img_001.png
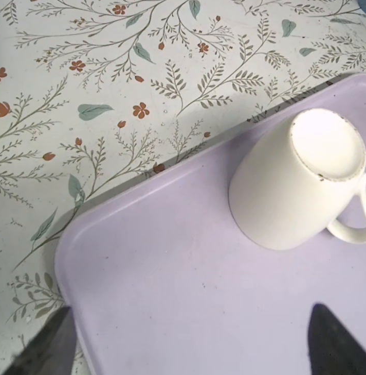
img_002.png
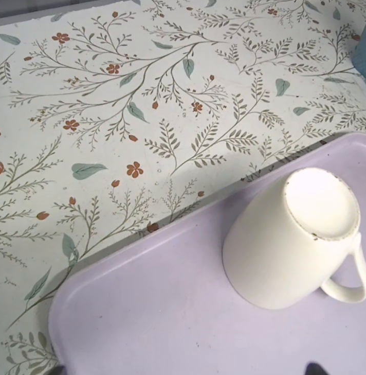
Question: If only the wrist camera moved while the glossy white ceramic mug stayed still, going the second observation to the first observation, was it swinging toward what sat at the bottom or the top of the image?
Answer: the bottom

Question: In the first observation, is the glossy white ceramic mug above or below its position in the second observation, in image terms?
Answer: above

